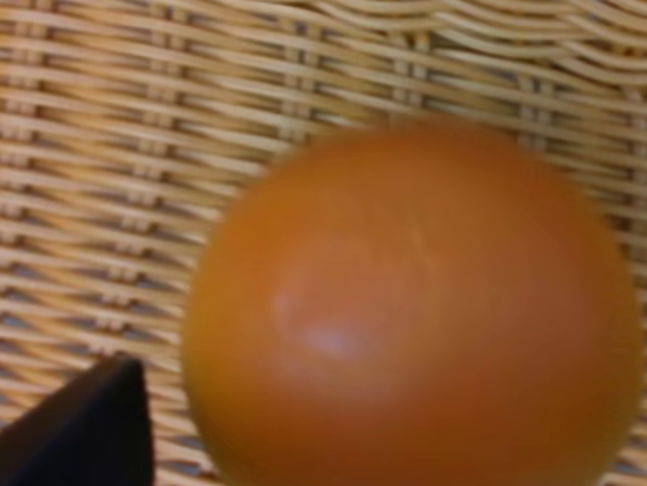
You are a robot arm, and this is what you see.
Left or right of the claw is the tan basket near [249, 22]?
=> From what I can see, left.
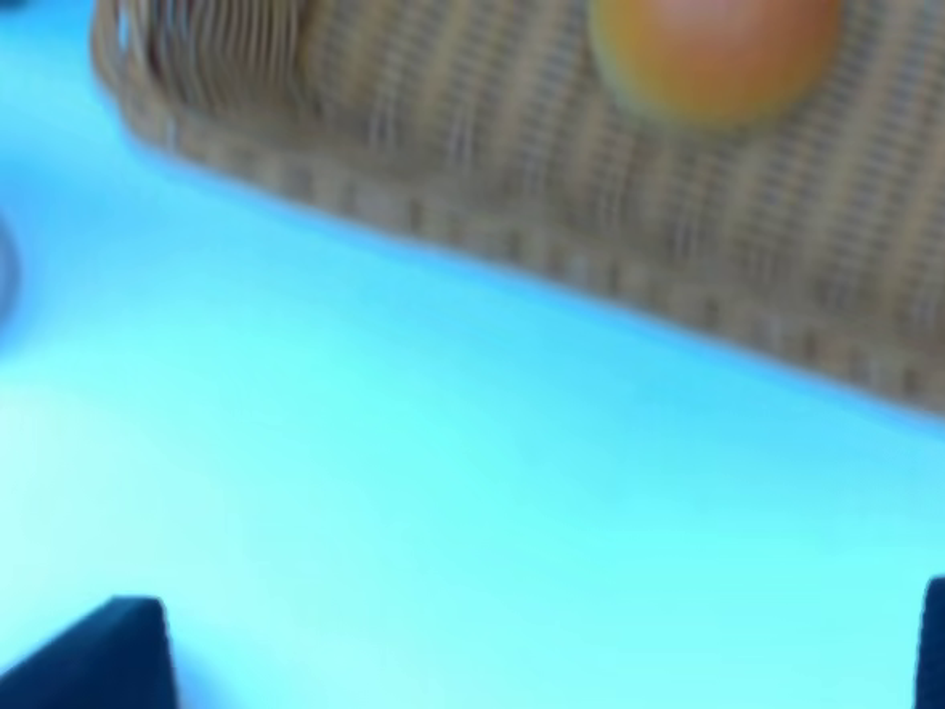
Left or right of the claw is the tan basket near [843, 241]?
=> From what I can see, right.
